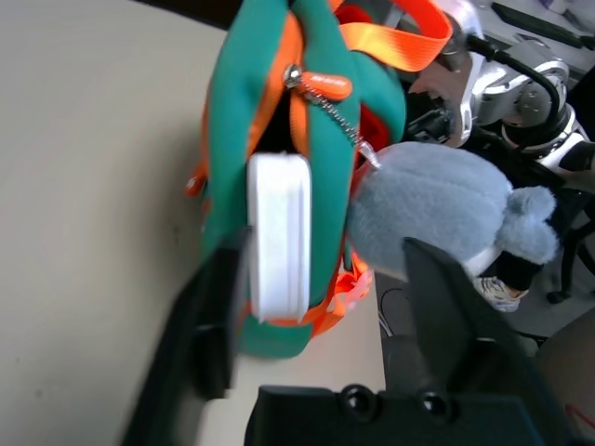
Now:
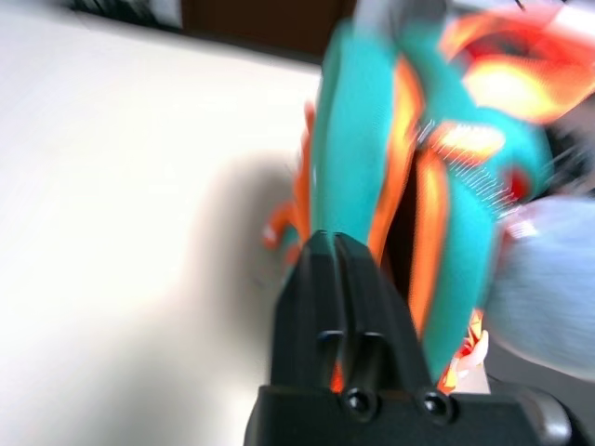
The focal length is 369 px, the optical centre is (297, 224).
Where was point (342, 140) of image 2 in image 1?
[228, 56]
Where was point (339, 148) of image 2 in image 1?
[224, 62]
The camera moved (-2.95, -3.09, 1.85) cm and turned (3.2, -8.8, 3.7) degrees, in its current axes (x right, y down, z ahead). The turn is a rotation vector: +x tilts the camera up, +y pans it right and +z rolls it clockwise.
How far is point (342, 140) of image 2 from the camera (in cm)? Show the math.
In image 1: (228, 56)
Lens distortion: small
With the camera's turn undone = (228, 56) rotated by (-3.2, 8.8, -3.7) degrees = (277, 86)
Shift in x = 277 - 342 = -65 px
Pixels from centre = 277 - 297 = -20 px
Depth = (focal length * move right - pixels from centre * move ahead) / shift = (369 * (-2.95) - (-20) * 1.85) / (-65) = (-1088.55 - (-37)) / (-65) = -1051.55 / (-65) = 16.2 cm
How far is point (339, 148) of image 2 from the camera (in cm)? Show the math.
In image 1: (224, 62)
Lens distortion: small
With the camera's turn undone = (224, 62) rotated by (-3.2, 8.8, -3.7) degrees = (273, 92)
Shift in x = 273 - 339 = -66 px
Pixels from centre = 273 - 297 = -24 px
Depth = (focal length * move right - pixels from centre * move ahead) / shift = (369 * (-2.95) - (-24) * 1.85) / (-66) = (-1088.55 - (-44.4)) / (-66) = -1044.15 / (-66) = 15.8 cm
